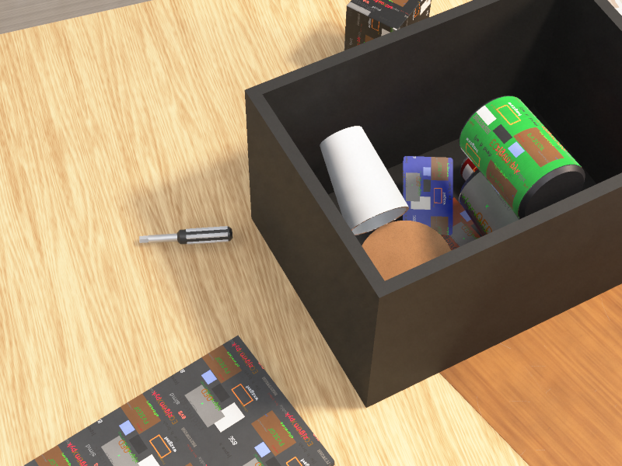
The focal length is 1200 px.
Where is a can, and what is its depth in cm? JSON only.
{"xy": [519, 156], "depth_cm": 110.1}
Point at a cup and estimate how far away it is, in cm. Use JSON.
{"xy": [361, 181], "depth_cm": 117.5}
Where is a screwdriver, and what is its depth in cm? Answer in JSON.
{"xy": [193, 236], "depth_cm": 129.6}
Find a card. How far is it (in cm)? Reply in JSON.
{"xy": [429, 192], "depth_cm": 129.0}
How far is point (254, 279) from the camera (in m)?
1.285
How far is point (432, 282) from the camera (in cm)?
104.7
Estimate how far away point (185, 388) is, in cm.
120.3
